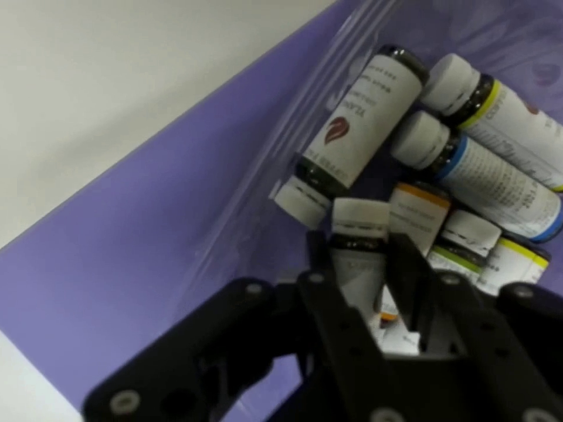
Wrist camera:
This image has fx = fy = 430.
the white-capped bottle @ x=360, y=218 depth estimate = 160 mm.
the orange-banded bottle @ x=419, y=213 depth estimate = 179 mm.
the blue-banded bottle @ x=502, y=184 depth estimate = 179 mm.
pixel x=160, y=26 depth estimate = 178 mm.
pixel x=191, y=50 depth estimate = 181 mm.
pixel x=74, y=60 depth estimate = 177 mm.
